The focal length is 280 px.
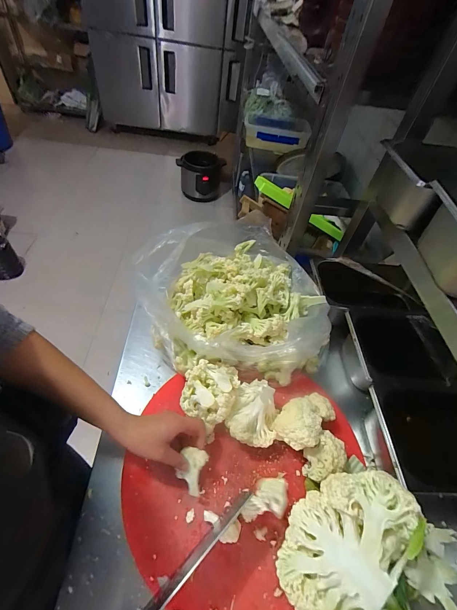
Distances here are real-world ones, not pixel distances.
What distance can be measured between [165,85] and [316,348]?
2.603m

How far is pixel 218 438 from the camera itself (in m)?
0.504

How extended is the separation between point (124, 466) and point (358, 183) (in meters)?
1.363

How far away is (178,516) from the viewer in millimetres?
429

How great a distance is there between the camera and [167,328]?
1.738ft

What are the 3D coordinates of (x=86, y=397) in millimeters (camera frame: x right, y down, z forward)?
(-195, 127, 390)

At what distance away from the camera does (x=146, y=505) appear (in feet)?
1.420

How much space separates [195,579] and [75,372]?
12.90 inches

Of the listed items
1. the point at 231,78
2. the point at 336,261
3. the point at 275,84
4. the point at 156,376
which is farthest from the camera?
the point at 231,78

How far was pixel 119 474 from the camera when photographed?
471mm

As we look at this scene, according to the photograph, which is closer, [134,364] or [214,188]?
[134,364]

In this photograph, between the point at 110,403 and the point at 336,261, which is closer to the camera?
the point at 110,403

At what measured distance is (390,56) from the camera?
1.653ft

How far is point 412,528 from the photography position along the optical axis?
0.346 meters

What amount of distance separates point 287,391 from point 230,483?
0.201 m

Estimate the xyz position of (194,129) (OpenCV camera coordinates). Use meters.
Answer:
(-0.301, -1.551, 2.510)

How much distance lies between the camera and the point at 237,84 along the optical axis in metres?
2.050

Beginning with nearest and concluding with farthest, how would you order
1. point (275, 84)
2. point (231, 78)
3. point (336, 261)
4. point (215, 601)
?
1. point (215, 601)
2. point (336, 261)
3. point (275, 84)
4. point (231, 78)

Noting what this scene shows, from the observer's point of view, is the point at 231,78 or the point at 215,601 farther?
the point at 231,78

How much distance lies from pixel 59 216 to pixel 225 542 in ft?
8.785

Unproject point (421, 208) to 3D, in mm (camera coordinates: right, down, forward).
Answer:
(307, -153, 452)

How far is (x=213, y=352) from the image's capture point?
53.3 cm

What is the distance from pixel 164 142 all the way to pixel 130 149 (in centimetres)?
30.0
